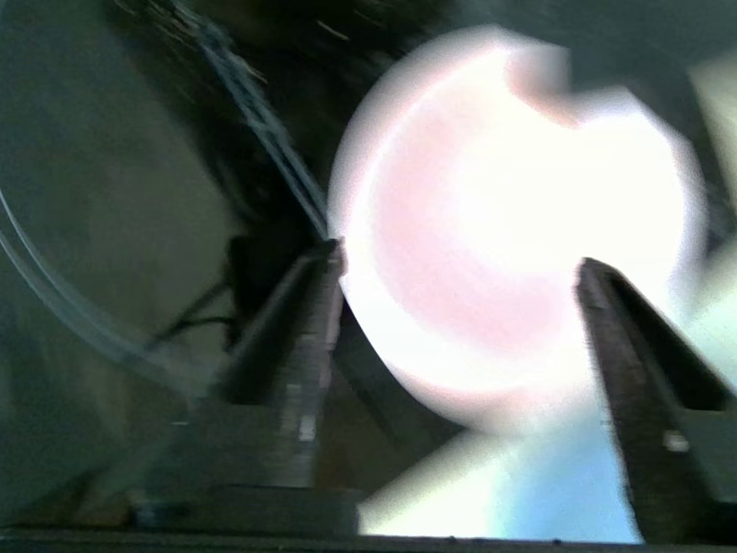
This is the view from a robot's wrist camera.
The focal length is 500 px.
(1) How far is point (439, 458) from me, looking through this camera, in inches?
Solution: 9.5 inches
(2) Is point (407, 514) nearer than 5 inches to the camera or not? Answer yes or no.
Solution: no
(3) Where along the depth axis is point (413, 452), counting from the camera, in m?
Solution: 0.245 metres
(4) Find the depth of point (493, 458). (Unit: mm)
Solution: 245 millimetres
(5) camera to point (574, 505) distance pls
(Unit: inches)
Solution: 9.7 inches
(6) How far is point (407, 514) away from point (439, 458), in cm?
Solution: 3.1 centimetres
